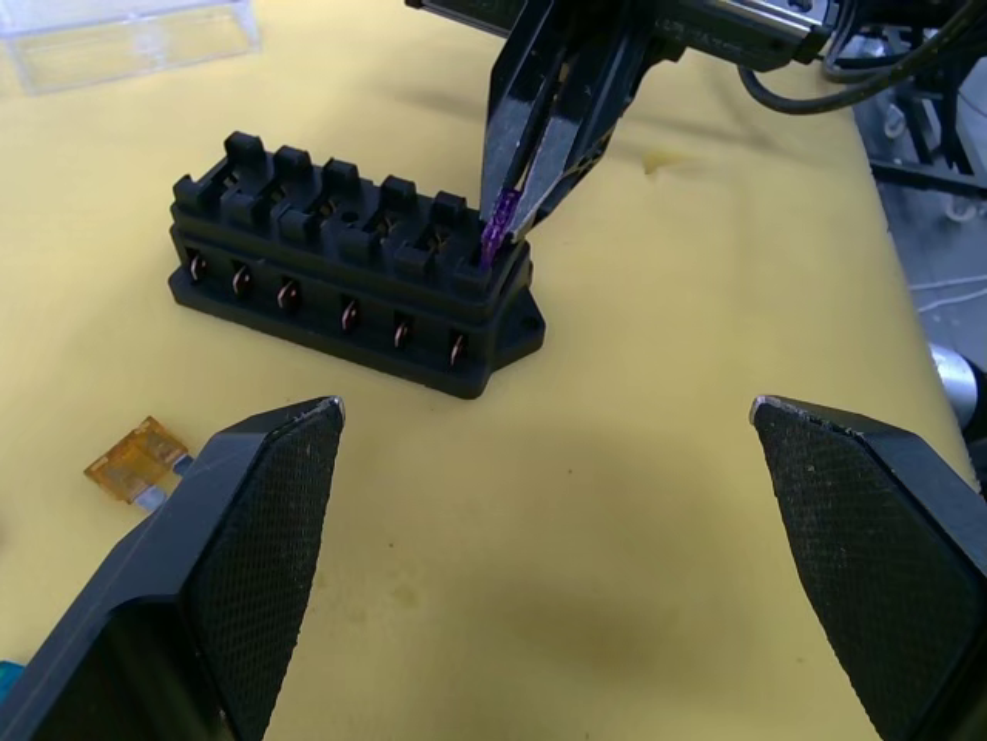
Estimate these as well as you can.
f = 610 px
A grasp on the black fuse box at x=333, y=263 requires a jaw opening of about 5.1 centimetres.
